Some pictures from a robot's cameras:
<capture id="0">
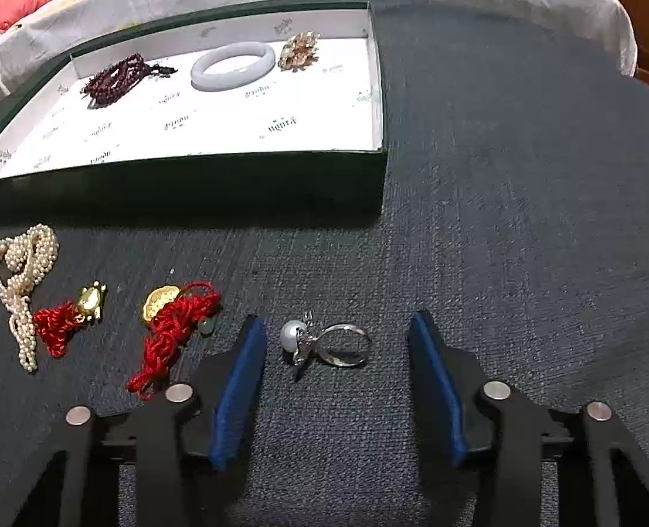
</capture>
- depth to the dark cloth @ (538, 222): 6.0 inches.
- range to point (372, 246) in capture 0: 5.9 inches.
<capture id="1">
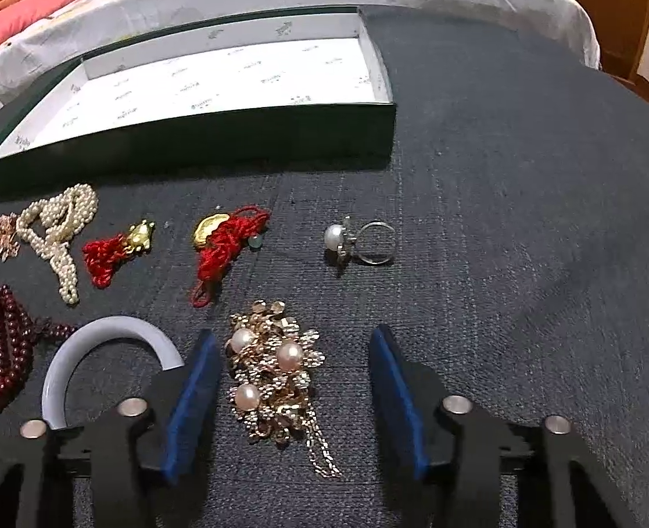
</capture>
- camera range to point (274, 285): 5.8 inches.
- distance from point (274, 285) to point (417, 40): 13.2 inches.
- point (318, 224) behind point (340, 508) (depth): 2.8 inches.
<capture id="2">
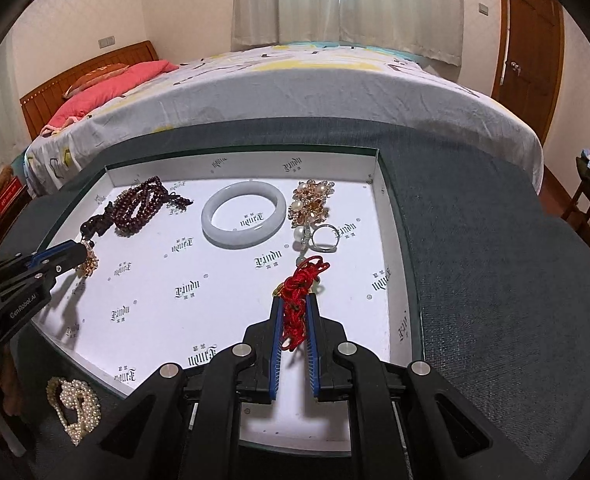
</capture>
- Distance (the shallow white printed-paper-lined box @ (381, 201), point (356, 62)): 18.2 inches.
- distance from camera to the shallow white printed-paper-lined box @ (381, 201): 7.0 inches.
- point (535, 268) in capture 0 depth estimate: 5.4 inches.
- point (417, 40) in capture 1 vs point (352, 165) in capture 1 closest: Point (352, 165) in capture 1.
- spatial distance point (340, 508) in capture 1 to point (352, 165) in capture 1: 6.4 inches.
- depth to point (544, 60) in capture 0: 10.5 inches.
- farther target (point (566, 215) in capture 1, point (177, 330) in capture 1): Point (566, 215) in capture 1.
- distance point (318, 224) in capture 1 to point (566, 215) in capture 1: 5.5 inches.
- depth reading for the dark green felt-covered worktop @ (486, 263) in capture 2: 5.9 inches.
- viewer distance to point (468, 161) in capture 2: 10.9 inches.
